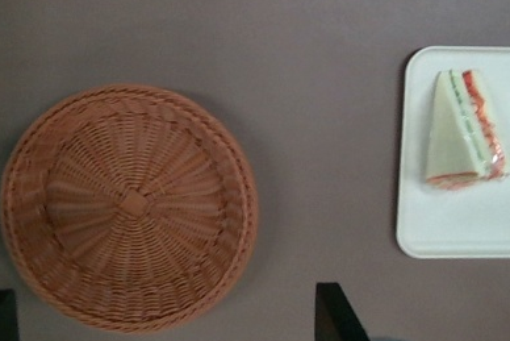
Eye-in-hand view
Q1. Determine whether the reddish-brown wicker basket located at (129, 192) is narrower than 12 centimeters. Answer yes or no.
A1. no

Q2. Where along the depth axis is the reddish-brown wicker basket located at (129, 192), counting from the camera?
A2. approximately 62.0 centimeters

